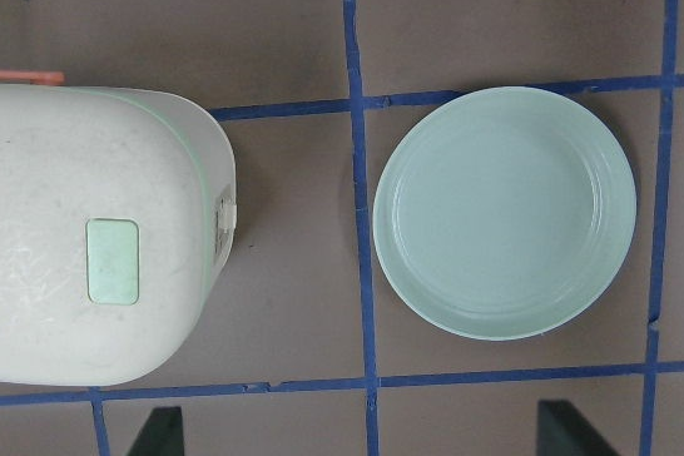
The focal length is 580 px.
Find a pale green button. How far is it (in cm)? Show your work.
Pixel: (112, 237)
Edges: (112, 219), (112, 303)
Apparent size = 303 - 219 = 84 px
Real size ≈ 4.4 cm
Distance = focal length × real size / apparent size = 580 × 4.4 / 84 = 30.4 cm
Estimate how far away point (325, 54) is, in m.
0.45
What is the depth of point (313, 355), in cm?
50.6
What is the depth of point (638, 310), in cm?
48.6
